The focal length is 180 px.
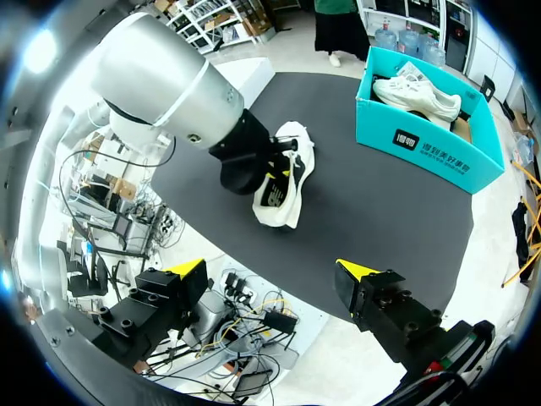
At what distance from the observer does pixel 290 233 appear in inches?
16.48

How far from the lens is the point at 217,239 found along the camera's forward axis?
0.488m

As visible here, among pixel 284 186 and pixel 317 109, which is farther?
pixel 317 109

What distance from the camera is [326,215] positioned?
399mm

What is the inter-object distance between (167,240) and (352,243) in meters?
1.818

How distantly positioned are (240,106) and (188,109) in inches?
2.71

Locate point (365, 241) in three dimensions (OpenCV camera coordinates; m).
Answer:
(0.207, 0.092, 0.348)

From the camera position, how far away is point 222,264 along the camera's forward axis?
1.310m

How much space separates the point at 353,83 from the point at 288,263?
614mm

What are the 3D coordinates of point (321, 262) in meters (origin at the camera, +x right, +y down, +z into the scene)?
(0.111, 0.140, 0.371)

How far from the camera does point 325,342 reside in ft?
2.747

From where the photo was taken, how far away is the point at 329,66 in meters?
1.576

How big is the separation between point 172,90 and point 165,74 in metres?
0.020

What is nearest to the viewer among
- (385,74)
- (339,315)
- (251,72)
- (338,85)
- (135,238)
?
(339,315)

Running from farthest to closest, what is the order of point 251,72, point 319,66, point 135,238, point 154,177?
1. point 319,66
2. point 135,238
3. point 154,177
4. point 251,72

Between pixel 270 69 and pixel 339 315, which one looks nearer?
pixel 339 315

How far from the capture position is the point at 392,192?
35.3cm

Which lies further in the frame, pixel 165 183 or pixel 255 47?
pixel 255 47

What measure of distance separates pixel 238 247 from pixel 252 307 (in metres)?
0.796

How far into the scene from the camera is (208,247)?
4.630 ft

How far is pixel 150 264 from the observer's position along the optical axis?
5.310ft

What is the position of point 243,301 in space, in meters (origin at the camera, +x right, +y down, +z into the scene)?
(-0.185, 0.655, 1.008)

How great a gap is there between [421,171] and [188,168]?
2.522 ft
